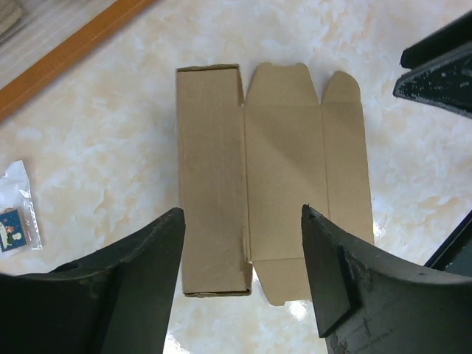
Q: To get to the cardboard near (304, 156), must the small plastic packet move right or left in the picture?
A: Right
Q: i'm wondering: would 4 in forward leave the fingertips short of the small plastic packet? Return a boolean.
A: False
Q: Considering only the vertical axis of the image, is the cardboard near (304, 156) down or up from the small plastic packet?
A: Up
